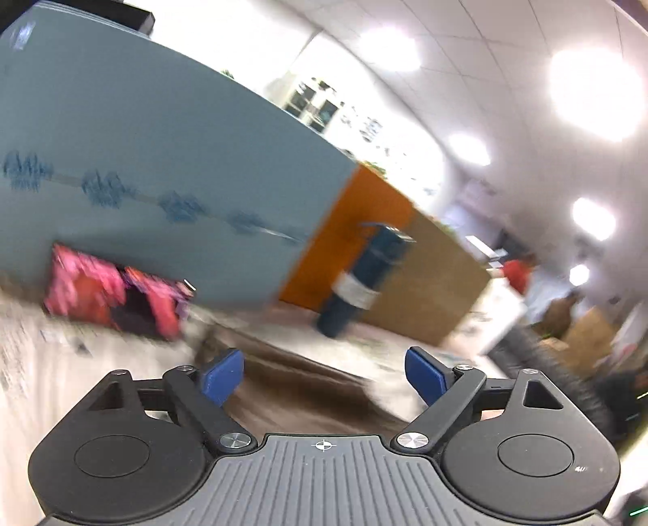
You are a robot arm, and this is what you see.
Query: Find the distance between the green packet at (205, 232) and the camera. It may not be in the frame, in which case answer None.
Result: None
